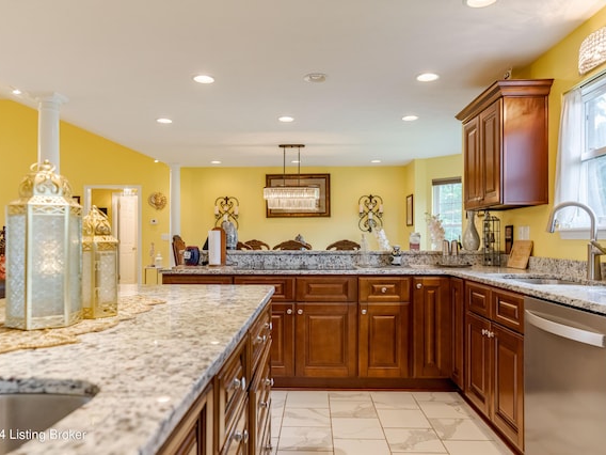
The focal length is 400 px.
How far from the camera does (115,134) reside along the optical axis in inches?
193

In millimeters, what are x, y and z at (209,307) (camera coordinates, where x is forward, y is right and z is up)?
(1416, -329, -280)

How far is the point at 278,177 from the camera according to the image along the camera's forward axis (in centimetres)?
749

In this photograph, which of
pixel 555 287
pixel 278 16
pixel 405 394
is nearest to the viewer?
pixel 555 287

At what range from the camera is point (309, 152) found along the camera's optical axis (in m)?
6.13

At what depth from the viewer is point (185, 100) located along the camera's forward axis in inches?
146

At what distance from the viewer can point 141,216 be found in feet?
24.2

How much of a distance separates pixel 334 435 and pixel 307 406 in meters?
0.45

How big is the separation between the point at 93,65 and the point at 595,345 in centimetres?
341

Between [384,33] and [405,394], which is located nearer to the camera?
[384,33]

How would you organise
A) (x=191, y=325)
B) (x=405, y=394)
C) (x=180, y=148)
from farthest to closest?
(x=180, y=148) → (x=405, y=394) → (x=191, y=325)

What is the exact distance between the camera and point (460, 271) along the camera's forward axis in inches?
113

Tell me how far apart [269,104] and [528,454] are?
10.7ft

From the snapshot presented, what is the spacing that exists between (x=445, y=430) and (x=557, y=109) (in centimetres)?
220

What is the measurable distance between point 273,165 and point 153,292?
221 inches

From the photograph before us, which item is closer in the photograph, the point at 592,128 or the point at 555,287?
the point at 555,287

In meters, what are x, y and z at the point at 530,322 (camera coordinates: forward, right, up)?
(1.85, 1.06, -0.44)

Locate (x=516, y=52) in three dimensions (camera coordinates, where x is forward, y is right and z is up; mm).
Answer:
(2746, 1479, 1206)

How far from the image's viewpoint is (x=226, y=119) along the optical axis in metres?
4.31

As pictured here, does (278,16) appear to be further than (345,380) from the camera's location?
No

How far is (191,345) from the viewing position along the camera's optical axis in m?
0.91

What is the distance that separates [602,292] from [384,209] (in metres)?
5.73

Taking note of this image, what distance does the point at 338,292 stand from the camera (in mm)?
3114
